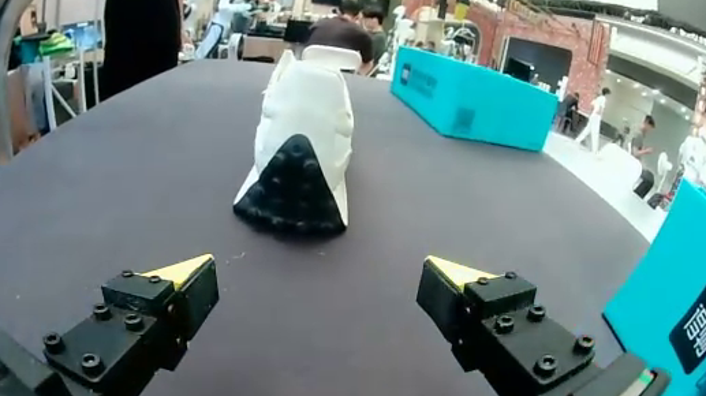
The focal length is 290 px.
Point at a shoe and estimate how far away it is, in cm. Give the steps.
Position in the image: (292, 193)
Opposite edges: (285, 232), (331, 69)
Size in pixels = sqrt((331 - 285)^2 + (232 - 69)^2) = 169 px
Actual size ≈ 12.2 cm
Distance = focal length * actual size / size in pixels = 290 * 12.2 / 169 = 20.9 cm
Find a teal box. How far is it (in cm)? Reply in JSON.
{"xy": [469, 101], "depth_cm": 47.0}
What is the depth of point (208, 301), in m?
0.10
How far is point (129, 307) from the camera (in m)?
0.06
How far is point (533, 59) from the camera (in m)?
5.30
